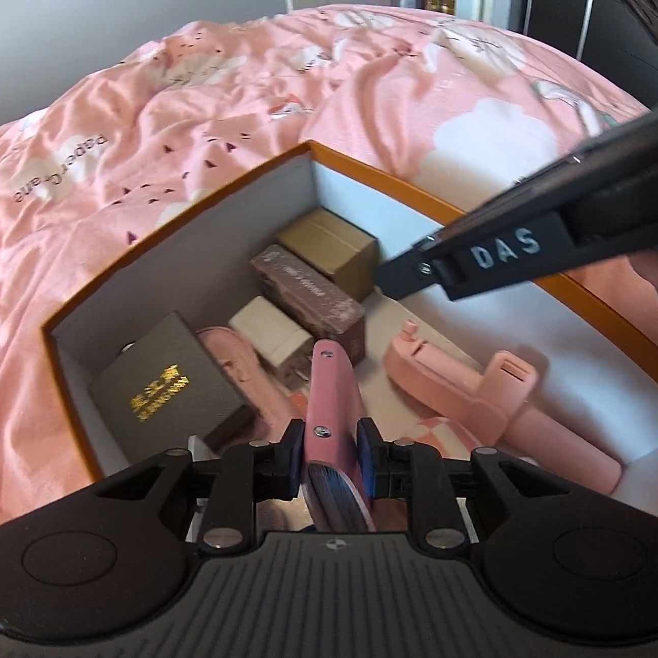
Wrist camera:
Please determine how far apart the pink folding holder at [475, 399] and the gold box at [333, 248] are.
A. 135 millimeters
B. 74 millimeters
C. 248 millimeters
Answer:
A.
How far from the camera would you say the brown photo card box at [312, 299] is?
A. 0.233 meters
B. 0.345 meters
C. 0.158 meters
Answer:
A.
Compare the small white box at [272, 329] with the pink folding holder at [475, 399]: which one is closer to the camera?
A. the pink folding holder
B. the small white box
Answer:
A.
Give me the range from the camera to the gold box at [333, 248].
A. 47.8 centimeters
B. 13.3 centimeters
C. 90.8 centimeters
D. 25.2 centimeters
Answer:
D.
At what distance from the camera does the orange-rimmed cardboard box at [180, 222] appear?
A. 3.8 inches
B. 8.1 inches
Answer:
B.
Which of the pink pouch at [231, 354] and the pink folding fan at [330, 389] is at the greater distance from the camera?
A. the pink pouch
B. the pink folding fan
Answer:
A.
